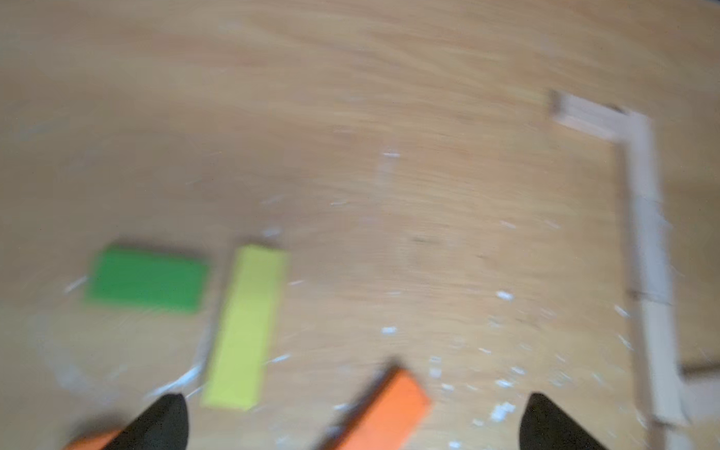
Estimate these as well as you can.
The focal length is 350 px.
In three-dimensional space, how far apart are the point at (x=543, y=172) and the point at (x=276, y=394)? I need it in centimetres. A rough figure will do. approximately 29 centimetres
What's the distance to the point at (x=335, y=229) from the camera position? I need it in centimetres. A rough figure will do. approximately 26 centimetres
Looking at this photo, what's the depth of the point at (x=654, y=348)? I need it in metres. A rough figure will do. approximately 0.30 metres
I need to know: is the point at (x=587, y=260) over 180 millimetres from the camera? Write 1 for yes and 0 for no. 1
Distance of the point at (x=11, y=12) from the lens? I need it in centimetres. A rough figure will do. approximately 22 centimetres
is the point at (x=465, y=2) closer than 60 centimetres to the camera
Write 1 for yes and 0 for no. 1
